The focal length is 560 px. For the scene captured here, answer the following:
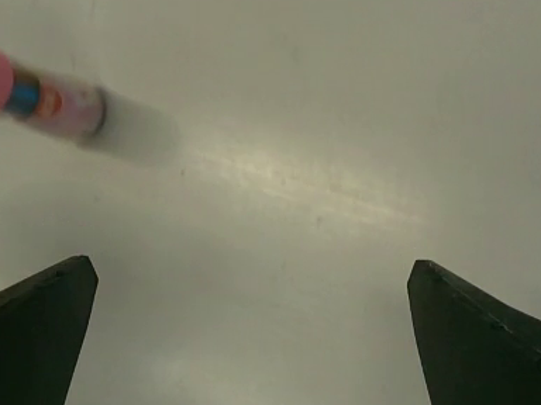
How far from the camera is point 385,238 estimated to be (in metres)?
0.343

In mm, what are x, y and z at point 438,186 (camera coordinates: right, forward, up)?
(102, 334, 10)

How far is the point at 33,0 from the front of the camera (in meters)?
0.472

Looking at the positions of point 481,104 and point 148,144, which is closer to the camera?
point 481,104

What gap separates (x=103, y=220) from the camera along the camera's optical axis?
1.391 feet

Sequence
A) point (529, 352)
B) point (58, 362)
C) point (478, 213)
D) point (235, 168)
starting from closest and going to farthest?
point (529, 352), point (58, 362), point (478, 213), point (235, 168)

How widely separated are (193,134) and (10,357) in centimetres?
30.9

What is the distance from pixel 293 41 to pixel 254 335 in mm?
201

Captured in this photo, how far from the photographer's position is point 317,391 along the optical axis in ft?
1.150

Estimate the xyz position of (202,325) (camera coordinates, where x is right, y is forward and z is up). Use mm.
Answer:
(-47, 385, -86)

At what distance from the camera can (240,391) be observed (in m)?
0.370

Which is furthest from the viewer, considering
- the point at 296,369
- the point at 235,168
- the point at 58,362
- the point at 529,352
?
the point at 235,168

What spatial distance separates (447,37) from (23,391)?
12.34 inches

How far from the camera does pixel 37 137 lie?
17.96 inches

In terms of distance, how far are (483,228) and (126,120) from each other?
26.9cm

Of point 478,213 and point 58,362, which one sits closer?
point 58,362

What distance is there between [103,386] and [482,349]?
37.0 centimetres

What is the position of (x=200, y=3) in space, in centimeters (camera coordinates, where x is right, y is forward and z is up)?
(-5.2, 40.9, 14.8)

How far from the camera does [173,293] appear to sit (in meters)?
0.396

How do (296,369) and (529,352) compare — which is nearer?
(529,352)

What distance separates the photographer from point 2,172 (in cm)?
46.8

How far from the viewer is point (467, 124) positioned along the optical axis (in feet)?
1.088

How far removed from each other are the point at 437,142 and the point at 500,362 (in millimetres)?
263
